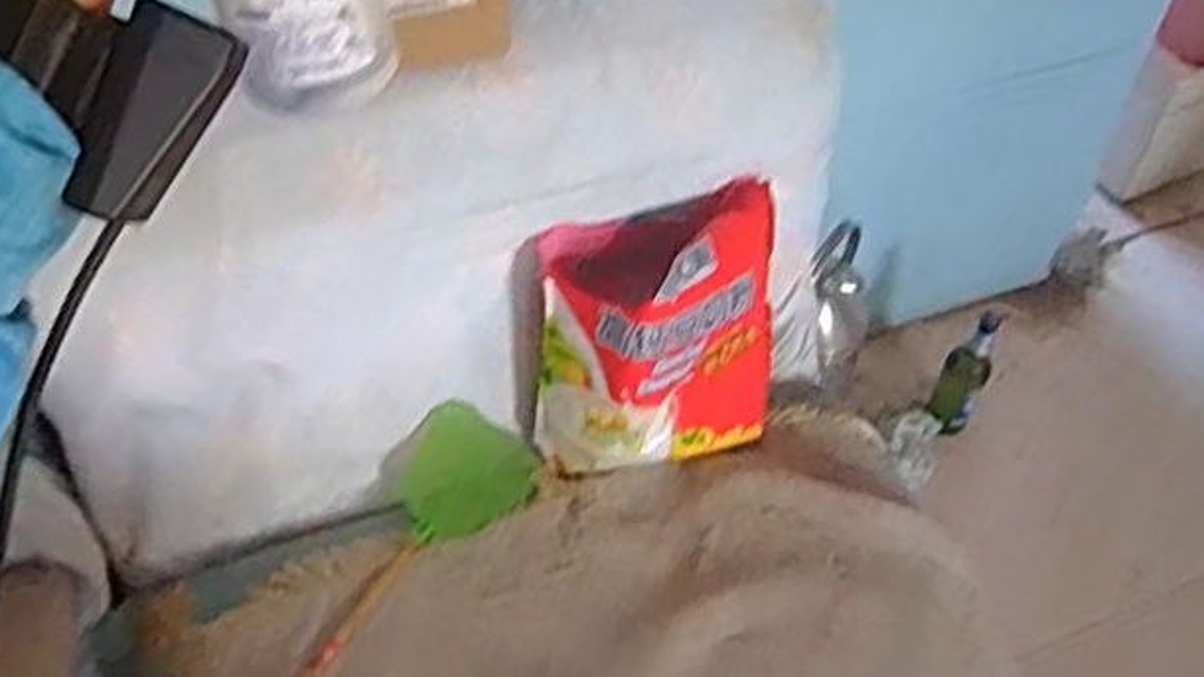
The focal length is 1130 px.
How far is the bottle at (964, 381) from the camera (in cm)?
166.6
